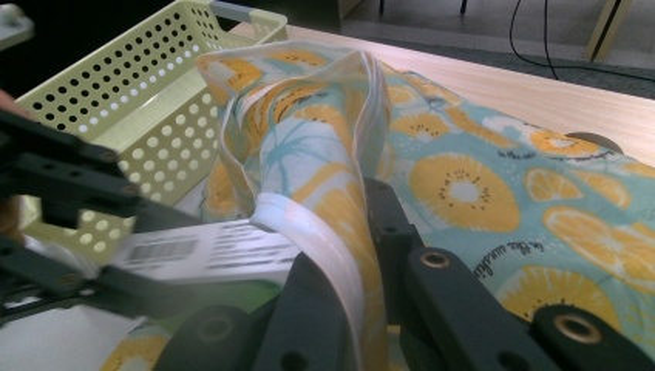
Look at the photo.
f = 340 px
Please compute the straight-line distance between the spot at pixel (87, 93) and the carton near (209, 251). about 37.9 centimetres
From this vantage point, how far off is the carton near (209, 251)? about 14.5 centimetres
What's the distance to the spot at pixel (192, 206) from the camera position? about 31.8 centimetres
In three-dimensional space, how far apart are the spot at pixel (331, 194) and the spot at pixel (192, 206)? about 27.0 centimetres
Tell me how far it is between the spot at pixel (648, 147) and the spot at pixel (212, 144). about 37.4 centimetres
